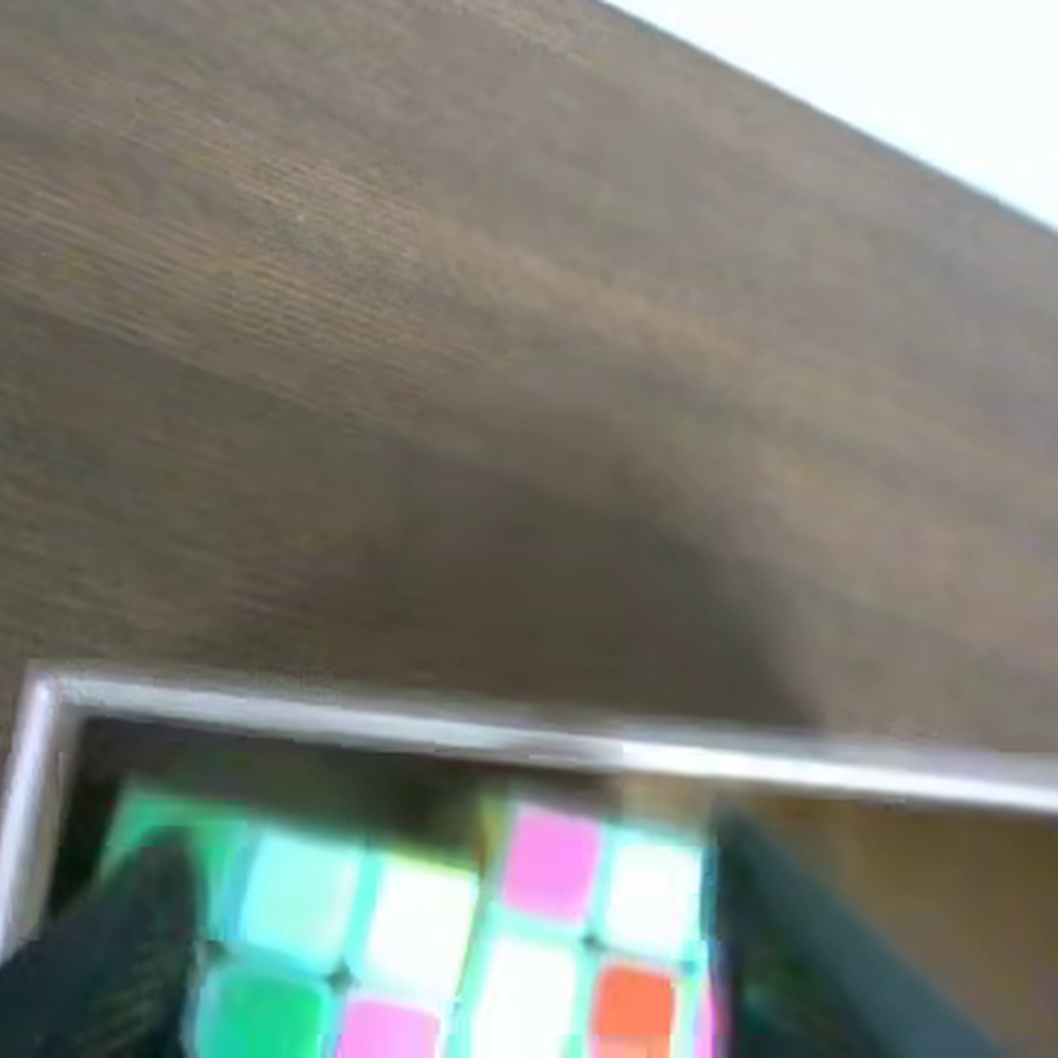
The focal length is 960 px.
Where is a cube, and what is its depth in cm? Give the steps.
Position in the image: (412, 938)
Edge pixels: (368, 917), (469, 937)
Apparent span = √((469 - 368)² + (937 - 917)²) = 103 px
Real span ≈ 1.6 cm
Distance = focal length · real span / apparent span = 960 · 1.6 / 103 = 14.9 cm
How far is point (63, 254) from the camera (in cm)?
20.9
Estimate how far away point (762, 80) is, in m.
0.282
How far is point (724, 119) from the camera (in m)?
0.274
